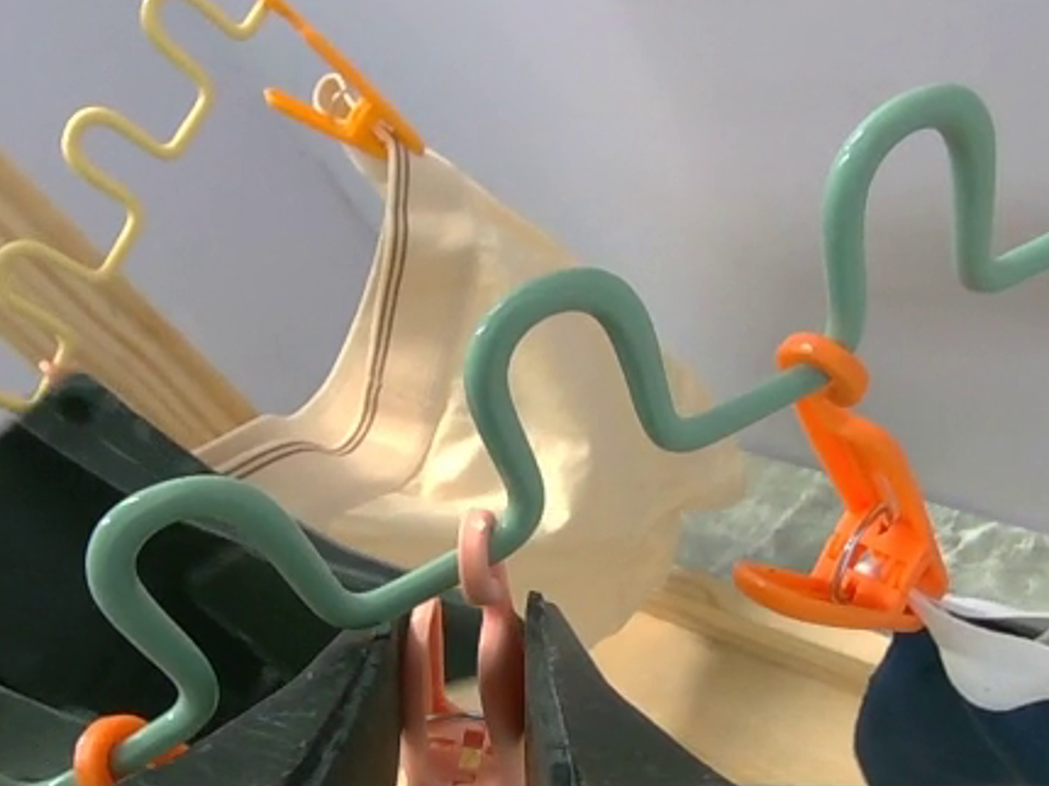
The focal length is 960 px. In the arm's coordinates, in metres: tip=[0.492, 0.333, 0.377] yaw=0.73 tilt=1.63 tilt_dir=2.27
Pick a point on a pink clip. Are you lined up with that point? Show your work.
Pink clip: pixel (494, 711)
Spot straight below the gripper: (463, 625)
Error right in the picture ≈ 0.004 m
Error up in the picture ≈ -0.015 m
Picture right, in the arm's axes = (cos(yaw), sin(yaw)) = (cos(0.73), sin(0.73)) = (0.745, 0.667)
Picture up, in the arm's axes = (-sin(yaw), cos(yaw)) = (-0.667, 0.745)
Move = error right × picture right + error up × picture up = 0.004 × (0.745, 0.667) + (-0.015) × (-0.667, 0.745) = (0.013, -0.009) m
Goal = tip + move = (0.492, 0.333) + (0.013, -0.009) = (0.505, 0.324) m
Distance to move = √(0.013² + (-0.009)²) = 0.016 m
Lined up (within 0.02 m)? 0.016 < 0.02, so yes
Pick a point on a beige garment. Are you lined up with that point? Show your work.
Beige garment: pixel (428, 389)
Spot straight below the gripper: (463, 625)
Error right in the picture ≈ -0.072 m
Error up in the picture ≈ 0.188 m
Picture right, in the arm's axes = (cos(yaw), sin(yaw)) = (cos(0.73), sin(0.73)) = (0.745, 0.667)
Picture up, in the arm's axes = (-sin(yaw), cos(yaw)) = (-0.667, 0.745)
Move = error right × picture right + error up × picture up = -0.072 × (0.745, 0.667) + 0.188 × (-0.667, 0.745) = (-0.179, 0.092) m
Goal = tip + move = (0.492, 0.333) + (-0.179, 0.092) = (0.313, 0.425) m
Distance to move = √((-0.179)² + 0.092²) = 0.201 m
Lined up (within 0.02 m)? 0.201 ≥ 0.02, so no
